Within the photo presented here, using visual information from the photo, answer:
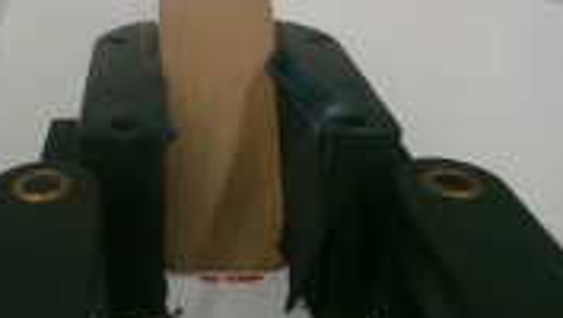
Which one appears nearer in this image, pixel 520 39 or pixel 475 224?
pixel 475 224

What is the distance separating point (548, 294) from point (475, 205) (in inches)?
0.58

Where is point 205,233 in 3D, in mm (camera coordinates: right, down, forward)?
(-11, 11, 98)

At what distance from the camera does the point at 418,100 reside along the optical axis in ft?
0.479

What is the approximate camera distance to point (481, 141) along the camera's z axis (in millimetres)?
145

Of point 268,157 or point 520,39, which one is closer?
point 268,157

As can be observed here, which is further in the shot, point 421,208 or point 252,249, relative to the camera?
point 252,249

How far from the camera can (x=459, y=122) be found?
0.479ft

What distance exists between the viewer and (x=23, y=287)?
0.060 meters

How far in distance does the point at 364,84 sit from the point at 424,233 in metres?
0.028

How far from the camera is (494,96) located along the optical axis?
148 mm

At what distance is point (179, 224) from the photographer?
3.85 inches

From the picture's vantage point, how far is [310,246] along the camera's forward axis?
90 mm

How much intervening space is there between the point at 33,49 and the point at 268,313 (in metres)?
0.072

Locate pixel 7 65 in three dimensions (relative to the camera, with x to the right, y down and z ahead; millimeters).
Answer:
(-57, -20, 137)

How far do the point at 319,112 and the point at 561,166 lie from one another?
7.7 cm

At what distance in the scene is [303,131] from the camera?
0.090 m

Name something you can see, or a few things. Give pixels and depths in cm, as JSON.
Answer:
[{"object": "paper", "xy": [485, 112], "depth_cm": 14.7}, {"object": "small wooden block", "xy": [221, 128], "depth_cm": 10.1}]
